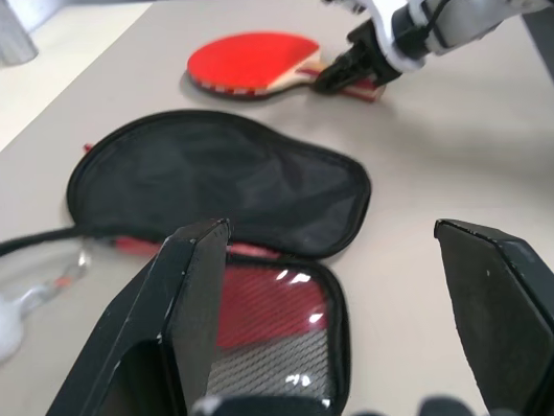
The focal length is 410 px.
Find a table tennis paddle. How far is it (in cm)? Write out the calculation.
Pixel: (252, 64)
Edges: (187, 70), (320, 60)
Span in the image = √((320 - 187)² + (70 - 60)²) = 133 px
Physical span ≈ 16.6 cm
Depth = focal length · physical span / span in the image = 410 · 16.6 / 133 = 51.2 cm
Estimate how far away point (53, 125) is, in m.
0.485
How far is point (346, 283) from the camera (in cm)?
28.0
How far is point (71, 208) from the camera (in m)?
0.347
